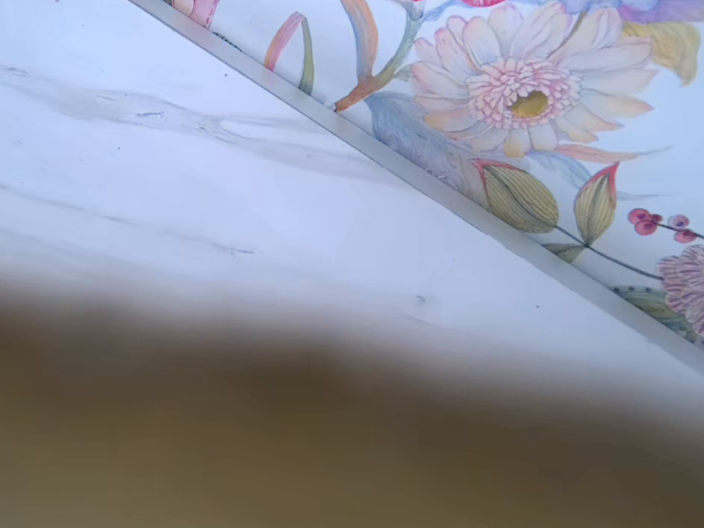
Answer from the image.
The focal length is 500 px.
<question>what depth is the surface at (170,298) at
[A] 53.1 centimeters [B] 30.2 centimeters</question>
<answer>B</answer>
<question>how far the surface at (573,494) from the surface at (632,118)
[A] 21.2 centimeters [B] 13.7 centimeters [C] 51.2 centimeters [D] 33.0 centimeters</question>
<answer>A</answer>
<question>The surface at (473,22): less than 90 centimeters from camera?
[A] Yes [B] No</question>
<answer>A</answer>
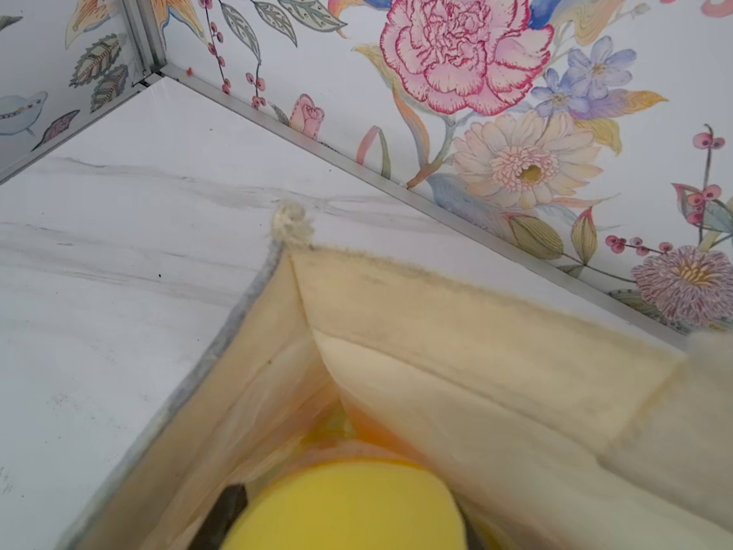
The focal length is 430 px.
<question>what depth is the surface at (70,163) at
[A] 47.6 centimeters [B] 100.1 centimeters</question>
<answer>A</answer>
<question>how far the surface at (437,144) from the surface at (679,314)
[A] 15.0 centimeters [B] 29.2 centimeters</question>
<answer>B</answer>
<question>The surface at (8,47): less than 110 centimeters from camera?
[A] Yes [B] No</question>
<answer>A</answer>
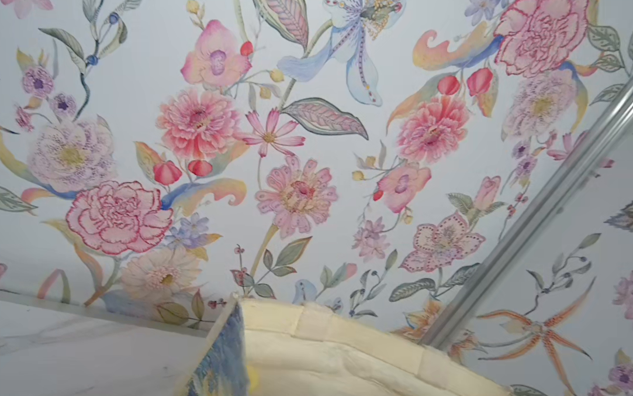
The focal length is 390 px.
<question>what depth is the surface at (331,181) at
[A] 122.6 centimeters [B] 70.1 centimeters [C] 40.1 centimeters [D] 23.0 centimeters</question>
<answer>B</answer>
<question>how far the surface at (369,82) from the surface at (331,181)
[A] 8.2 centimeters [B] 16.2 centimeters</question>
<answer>B</answer>
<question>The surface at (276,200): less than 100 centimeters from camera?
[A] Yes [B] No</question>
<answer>A</answer>
